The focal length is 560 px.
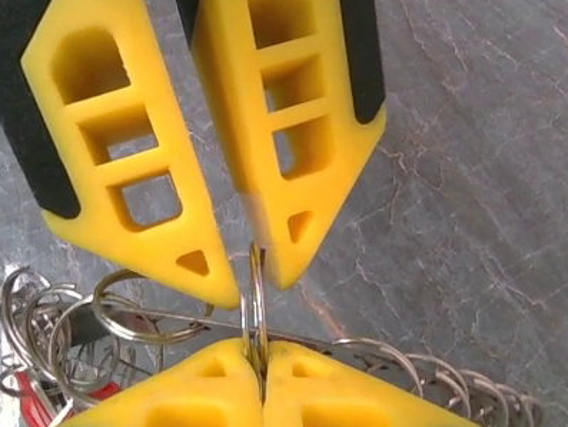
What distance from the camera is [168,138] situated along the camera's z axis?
8.9cm

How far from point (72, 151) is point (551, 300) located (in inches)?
10.58

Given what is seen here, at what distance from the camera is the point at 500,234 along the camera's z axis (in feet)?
1.001

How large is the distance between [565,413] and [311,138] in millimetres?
226

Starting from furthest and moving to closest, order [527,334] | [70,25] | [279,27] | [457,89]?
[457,89]
[527,334]
[279,27]
[70,25]

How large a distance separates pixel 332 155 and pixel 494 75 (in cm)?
29.9

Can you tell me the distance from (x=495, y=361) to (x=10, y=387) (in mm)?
222

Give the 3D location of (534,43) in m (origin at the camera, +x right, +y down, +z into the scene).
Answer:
(0.171, -0.116, 0.377)

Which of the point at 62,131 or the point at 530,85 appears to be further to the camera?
the point at 530,85

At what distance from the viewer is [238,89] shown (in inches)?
3.61

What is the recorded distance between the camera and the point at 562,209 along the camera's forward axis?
31.5cm

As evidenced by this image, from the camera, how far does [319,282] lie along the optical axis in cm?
28.6

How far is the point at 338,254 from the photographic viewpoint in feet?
0.964

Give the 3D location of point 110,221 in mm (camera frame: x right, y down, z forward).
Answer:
(-28, 1, 92)

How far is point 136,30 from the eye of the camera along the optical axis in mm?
83

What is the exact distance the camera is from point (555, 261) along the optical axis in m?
0.300

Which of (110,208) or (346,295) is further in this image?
(346,295)
